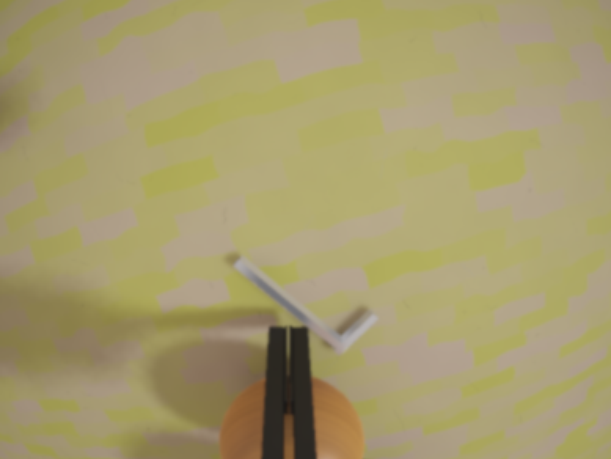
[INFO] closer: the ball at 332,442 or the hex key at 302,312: ball
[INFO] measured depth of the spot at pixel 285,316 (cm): 16.6
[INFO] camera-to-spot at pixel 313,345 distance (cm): 17.0
